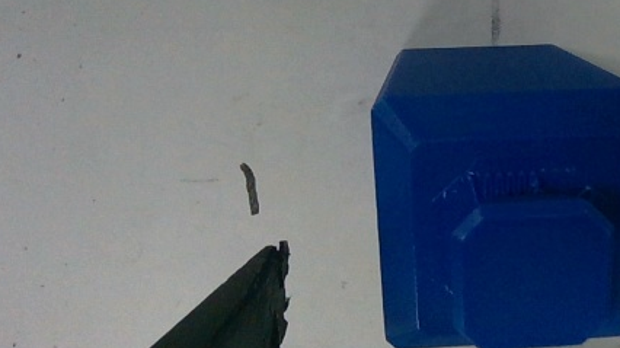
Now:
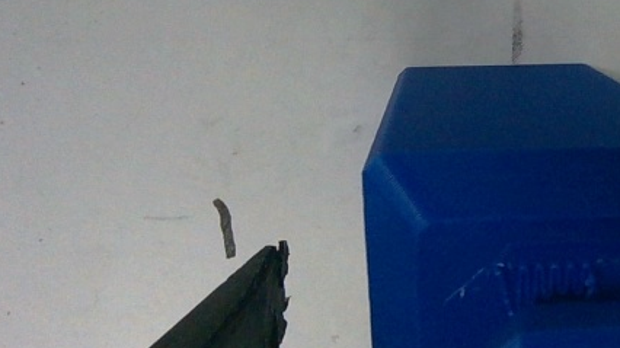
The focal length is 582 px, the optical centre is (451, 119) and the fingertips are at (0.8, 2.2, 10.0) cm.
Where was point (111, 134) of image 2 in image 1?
[153, 109]
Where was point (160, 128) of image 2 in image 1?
[195, 104]
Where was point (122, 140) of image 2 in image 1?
[163, 114]
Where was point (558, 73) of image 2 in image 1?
[528, 50]
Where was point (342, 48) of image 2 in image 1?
[348, 34]
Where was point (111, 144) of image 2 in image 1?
[153, 118]
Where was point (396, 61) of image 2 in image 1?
[393, 45]
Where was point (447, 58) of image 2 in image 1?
[436, 42]
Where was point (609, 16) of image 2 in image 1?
[572, 4]
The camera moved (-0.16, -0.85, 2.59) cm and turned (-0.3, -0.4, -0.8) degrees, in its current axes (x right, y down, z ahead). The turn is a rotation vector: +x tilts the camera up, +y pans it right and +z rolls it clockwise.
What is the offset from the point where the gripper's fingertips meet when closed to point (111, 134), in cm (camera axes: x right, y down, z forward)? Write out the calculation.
Match in image 1: (153, 109)
Lens distortion: small
With the camera's turn undone = (153, 109) rotated by (0.3, 0.4, 0.8) degrees = (158, 102)
Shift in x = 158 - 111 = 47 px
Pixels from centre = 158 - 451 = -293 px
Depth = (focal length * move right - pixels from centre * move ahead) / shift = (582 * (-0.16) - (-293) * 2.59) / 47 = (-93.12 - (-758.87)) / 47 = 665.75 / 47 = 14.2 cm
Right of the camera = (x - centre x) * depth / focal length = (111 - 451) * 14.2 / 582 = -8.3 cm
Down from the camera = (y - centre y) * depth / focal length = (134 - 119) * 14.2 / 582 = 0.4 cm
Offset = (right, down, depth) - fingertips = (-8.3, 0.4, 14.2) - (0.8, 2.2, 10.0) = (-9.1, -1.8, 4.2) cm
Between the fingers? no
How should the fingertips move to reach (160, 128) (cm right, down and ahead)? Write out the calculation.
Match in image 1: (195, 104)
Lens distortion: small
With the camera's turn undone = (195, 104) rotated by (0.3, 0.4, 0.8) degrees = (200, 97)
Shift in x = 200 - 160 = 40 px
Pixels from centre = 200 - 451 = -251 px
Depth = (focal length * move right - pixels from centre * move ahead) / shift = (582 * (-0.16) - (-251) * 2.59) / 40 = (-93.12 - (-650.09)) / 40 = 556.97 / 40 = 13.9 cm
Right of the camera = (x - centre x) * depth / focal length = (160 - 451) * 13.9 / 582 = -7.0 cm
Down from the camera = (y - centre y) * depth / focal length = (128 - 119) * 13.9 / 582 = 0.2 cm
Offset = (right, down, depth) - fingertips = (-7.0, 0.2, 13.9) - (0.8, 2.2, 10.0) = (-7.8, -2.0, 3.9) cm
Between the fingers? no
